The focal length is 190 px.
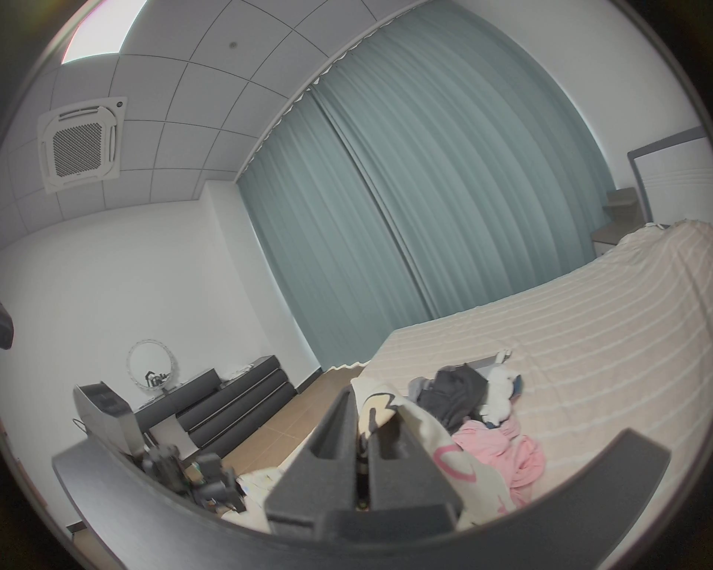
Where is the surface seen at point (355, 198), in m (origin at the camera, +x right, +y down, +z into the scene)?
(-0.001, -0.725, 1.529)

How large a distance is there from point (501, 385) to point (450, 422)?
169 millimetres

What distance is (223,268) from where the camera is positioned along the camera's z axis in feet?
6.882

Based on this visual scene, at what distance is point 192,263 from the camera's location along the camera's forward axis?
190.0 centimetres

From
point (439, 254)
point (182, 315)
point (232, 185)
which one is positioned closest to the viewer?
point (439, 254)

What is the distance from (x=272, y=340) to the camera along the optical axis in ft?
6.689

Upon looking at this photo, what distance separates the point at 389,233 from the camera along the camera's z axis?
4.841 ft

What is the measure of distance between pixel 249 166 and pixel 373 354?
2818 millimetres

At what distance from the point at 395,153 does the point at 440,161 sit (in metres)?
0.344

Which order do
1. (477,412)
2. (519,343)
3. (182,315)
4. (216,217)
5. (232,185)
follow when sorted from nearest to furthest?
(477,412)
(519,343)
(182,315)
(216,217)
(232,185)

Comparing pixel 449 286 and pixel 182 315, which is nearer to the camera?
pixel 449 286

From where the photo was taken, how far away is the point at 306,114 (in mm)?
1509

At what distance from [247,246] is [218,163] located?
3.789 ft

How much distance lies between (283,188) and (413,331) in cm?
192.5

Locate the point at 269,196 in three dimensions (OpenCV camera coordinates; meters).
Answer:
(-1.033, -1.053, 2.038)

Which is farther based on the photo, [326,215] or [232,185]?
[232,185]

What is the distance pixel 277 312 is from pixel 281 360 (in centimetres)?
56.3

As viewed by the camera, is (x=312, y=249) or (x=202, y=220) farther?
(x=202, y=220)

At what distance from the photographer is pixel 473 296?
50.99 inches

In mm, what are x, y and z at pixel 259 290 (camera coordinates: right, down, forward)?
(-1146, 60, 2122)

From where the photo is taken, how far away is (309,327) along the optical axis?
2281 millimetres

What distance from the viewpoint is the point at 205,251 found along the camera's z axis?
206.9cm

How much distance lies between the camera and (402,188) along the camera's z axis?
1324 millimetres
